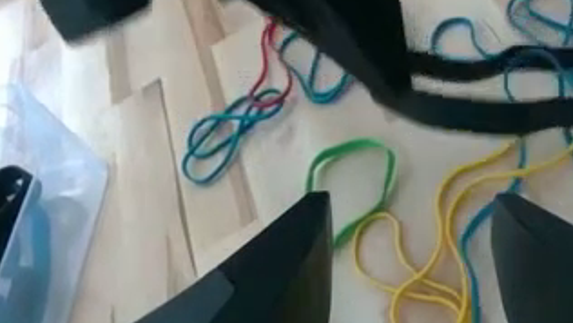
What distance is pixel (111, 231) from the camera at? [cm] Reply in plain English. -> Its depth is about 38.7 cm.
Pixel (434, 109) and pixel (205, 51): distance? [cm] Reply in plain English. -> They're about 24.0 cm apart.
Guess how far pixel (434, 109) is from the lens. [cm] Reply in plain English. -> Somewhere near 23.0 cm.
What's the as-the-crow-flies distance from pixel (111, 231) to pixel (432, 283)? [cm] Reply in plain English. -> I get 21.3 cm.
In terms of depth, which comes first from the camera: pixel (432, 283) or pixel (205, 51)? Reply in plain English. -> That's pixel (432, 283).
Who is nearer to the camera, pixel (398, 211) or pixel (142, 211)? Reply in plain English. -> I'd say pixel (398, 211).
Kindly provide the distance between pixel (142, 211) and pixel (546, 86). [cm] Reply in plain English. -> My estimate is 25.1 cm.
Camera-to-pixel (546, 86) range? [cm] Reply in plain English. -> 28.6 cm, roughly.
